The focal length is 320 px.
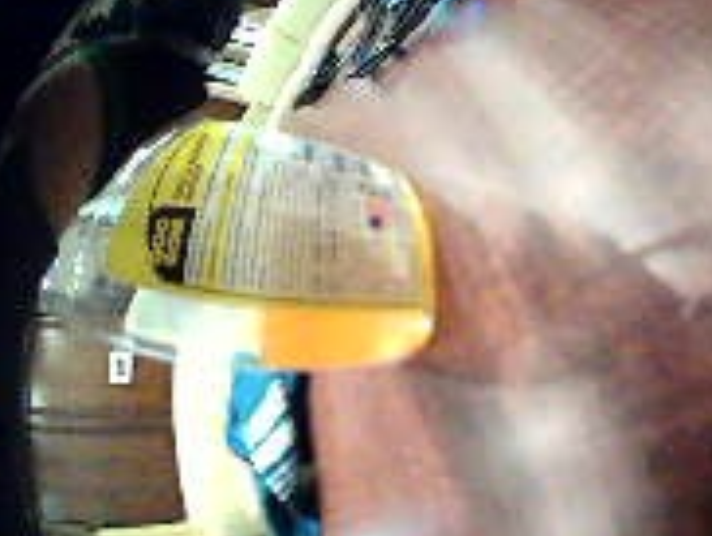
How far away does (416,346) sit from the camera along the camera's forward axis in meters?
0.14

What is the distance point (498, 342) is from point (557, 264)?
0.04 meters

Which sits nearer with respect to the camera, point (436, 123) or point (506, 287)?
point (506, 287)

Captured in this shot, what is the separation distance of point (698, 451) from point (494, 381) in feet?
0.24

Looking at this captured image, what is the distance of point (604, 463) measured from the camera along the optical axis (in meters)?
0.06

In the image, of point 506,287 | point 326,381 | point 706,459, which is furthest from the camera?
point 326,381

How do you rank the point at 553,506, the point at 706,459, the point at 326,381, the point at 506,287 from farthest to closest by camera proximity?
the point at 326,381
the point at 506,287
the point at 553,506
the point at 706,459

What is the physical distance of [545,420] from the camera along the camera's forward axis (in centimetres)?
8.0

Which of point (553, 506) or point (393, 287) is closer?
point (553, 506)

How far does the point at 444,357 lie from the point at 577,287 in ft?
0.21

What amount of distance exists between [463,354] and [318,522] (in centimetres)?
23.1

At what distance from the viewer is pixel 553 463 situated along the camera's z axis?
73 millimetres

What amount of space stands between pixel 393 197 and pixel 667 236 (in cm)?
11.2

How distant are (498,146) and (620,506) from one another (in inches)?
5.65

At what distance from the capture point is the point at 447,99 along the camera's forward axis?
0.558ft

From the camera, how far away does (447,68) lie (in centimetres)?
17.9

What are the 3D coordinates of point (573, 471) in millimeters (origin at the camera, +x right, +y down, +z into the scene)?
(61, 61, 66)

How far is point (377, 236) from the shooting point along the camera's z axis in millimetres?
130

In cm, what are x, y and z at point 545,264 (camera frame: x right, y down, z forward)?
(6.2, -0.3, 9.3)

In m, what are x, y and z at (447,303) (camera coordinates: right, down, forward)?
(0.039, 0.015, 0.132)

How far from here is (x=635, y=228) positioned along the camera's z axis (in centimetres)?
6.6

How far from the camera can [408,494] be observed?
5.30 inches

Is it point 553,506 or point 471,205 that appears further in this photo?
point 471,205
